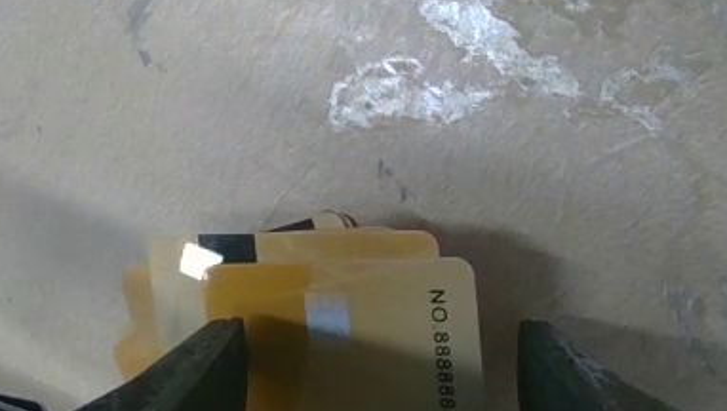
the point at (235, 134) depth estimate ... 7.0 inches.
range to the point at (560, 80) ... 5.8 inches.
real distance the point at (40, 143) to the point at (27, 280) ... 1.4 inches.
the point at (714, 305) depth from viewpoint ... 5.5 inches.
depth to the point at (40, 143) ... 8.0 inches.
